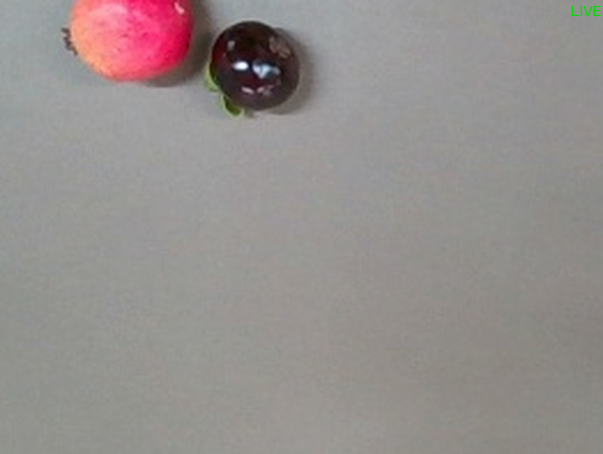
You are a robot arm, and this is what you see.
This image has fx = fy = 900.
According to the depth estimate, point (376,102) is 63.3 cm from the camera.
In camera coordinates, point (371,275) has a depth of 65.6 cm.
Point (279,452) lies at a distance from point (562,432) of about 21.3 cm.
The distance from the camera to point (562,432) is 64.9 cm.
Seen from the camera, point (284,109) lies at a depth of 64.7 cm.
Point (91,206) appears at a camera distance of 68.9 cm.
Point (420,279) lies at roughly 65.0 cm from the camera.
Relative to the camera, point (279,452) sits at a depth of 69.5 cm.
